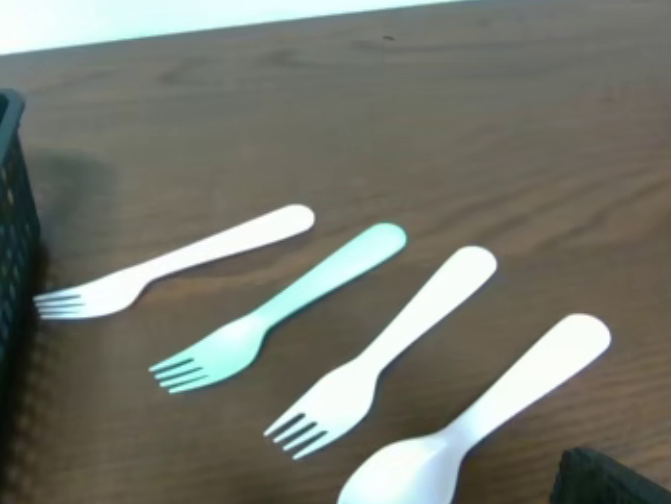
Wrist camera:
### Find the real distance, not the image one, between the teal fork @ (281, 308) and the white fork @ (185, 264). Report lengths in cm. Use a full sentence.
Taking depth into account, the teal fork @ (281, 308) and the white fork @ (185, 264) are 6.3 cm apart.

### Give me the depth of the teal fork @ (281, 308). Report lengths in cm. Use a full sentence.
The teal fork @ (281, 308) is at a depth of 31.2 cm.

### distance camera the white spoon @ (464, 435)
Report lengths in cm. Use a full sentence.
The white spoon @ (464, 435) lies at roughly 26.2 cm from the camera.

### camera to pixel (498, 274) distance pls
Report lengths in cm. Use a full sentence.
The image puts pixel (498, 274) at a depth of 33.6 cm.

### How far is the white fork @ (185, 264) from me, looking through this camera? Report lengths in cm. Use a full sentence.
From the look of it, the white fork @ (185, 264) is 33.5 cm from the camera.

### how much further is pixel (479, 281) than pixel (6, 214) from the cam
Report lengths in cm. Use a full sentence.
The depth gap between pixel (6, 214) and the farther pixel (479, 281) is 4.9 cm.

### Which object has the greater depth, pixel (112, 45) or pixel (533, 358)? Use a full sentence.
Of the pair pixel (112, 45) and pixel (533, 358), the one farther out is pixel (112, 45).

